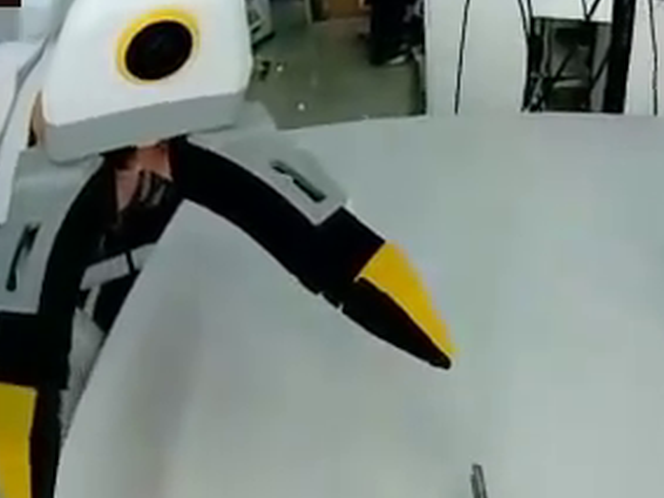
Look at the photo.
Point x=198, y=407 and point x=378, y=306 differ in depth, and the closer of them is point x=378, y=306.
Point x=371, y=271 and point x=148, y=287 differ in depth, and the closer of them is point x=371, y=271.
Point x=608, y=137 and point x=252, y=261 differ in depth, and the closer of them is point x=252, y=261.
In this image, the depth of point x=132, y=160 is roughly 20.3 cm.
